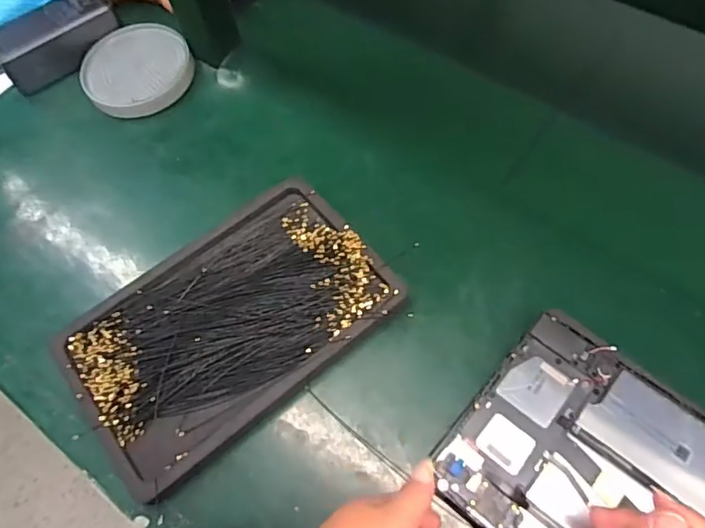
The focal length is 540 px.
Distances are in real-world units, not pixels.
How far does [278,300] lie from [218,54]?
294mm

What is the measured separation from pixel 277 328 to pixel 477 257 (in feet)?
0.579

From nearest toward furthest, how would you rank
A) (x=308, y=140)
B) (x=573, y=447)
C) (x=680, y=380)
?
(x=573, y=447) → (x=680, y=380) → (x=308, y=140)

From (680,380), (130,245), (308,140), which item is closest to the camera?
(680,380)

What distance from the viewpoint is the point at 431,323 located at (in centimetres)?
43.4

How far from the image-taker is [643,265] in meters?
0.443

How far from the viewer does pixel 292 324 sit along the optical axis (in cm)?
41.6

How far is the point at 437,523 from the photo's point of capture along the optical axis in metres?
0.361

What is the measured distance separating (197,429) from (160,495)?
48 millimetres

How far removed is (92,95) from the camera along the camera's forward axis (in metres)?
0.539

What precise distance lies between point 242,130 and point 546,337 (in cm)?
33.7

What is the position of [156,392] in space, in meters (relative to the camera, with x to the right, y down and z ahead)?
(-0.143, 0.094, 0.394)

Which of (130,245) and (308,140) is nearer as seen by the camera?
(130,245)

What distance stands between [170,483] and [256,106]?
35.3cm

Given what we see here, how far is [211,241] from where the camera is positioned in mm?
466

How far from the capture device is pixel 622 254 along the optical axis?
0.448 metres

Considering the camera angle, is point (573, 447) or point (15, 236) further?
point (15, 236)

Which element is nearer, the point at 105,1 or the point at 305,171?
the point at 305,171

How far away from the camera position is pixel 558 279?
0.443 meters

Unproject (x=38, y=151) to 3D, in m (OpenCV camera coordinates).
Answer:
(-0.306, -0.109, 0.526)

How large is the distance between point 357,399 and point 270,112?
0.296 meters

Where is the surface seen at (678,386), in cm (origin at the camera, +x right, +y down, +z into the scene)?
(24.0, 9.0, 39.7)

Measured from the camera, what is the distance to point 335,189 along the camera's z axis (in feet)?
1.589
